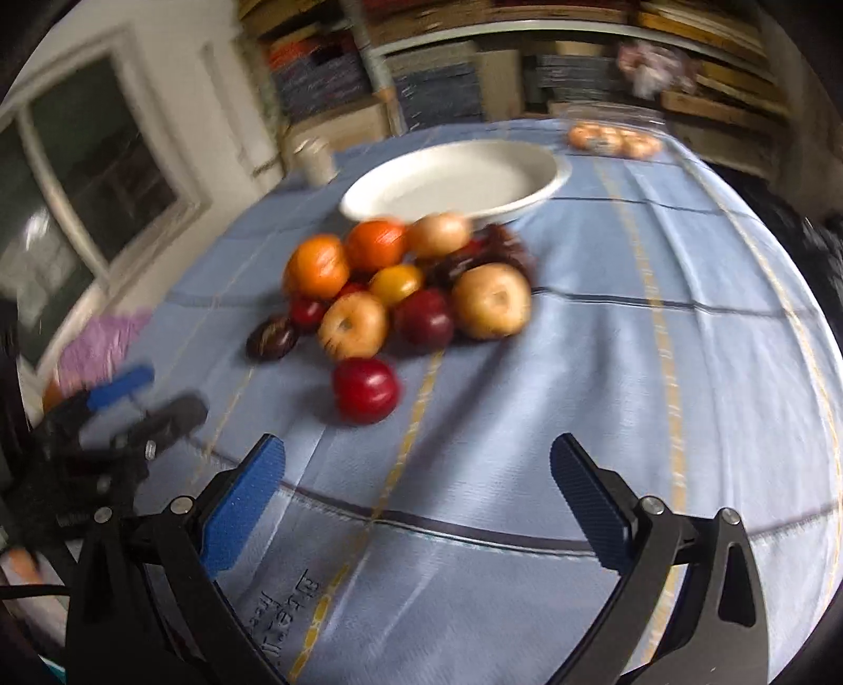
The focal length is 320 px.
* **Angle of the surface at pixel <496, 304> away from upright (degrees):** 52 degrees
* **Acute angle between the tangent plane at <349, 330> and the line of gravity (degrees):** 56 degrees
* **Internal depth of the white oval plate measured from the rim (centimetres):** 3.3 centimeters
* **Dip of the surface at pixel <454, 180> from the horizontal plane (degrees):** 2 degrees
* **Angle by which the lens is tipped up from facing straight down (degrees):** 43 degrees
